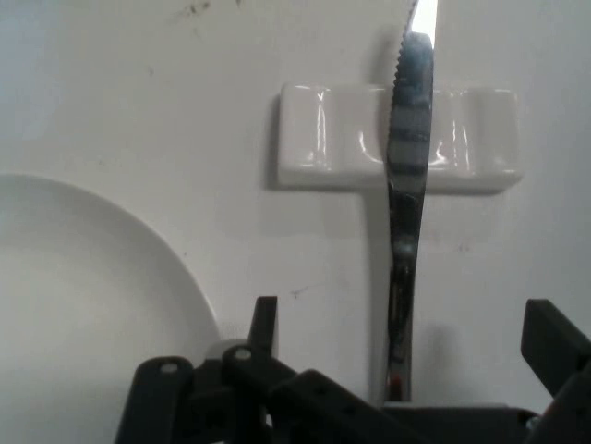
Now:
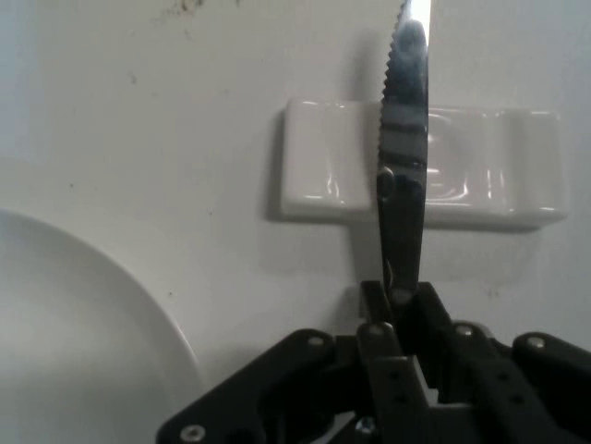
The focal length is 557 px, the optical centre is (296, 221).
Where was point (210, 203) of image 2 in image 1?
[217, 176]
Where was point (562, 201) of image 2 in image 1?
[520, 165]
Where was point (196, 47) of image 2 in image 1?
[202, 42]
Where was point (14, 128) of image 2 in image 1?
[47, 115]
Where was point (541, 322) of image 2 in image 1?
[506, 272]
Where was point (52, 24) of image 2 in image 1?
[78, 25]
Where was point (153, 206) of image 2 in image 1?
[168, 179]
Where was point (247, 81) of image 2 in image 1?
[247, 71]
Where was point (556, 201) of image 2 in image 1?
[514, 165]
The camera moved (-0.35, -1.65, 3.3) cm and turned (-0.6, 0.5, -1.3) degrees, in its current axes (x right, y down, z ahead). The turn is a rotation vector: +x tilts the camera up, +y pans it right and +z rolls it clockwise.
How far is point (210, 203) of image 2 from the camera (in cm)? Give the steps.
In image 1: (217, 176)
Lens distortion: small
Corrected for the turn = (217, 176) rotated by (0.6, -0.5, 1.3) degrees = (213, 168)
Parallax in y = 168 - 203 = -35 px
Pixels from centre = 168 - 221 = -53 px
Depth = (focal length × move down - pixels from centre × move ahead) / parallax = (557 × (-1.65) - (-53) × 3.3) / (-35) = (-919.05 - (-174.9)) / (-35) = -744.15 / (-35) = 21.3 cm
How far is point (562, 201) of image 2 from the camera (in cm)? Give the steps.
In image 1: (520, 165)
Lens distortion: small
Corrected for the turn = (520, 165) rotated by (0.6, -0.5, 1.3) degrees = (516, 164)
Parallax in x = 516 - 562 = -46 px
Pixels from centre = 516 - 296 = 220 px
Depth = (focal length × move right - pixels from centre × move ahead) / parallax = (557 × (-0.35) - 220 × 3.3) / (-46) = (-194.95 - 726) / (-46) = -920.95 / (-46) = 20.0 cm
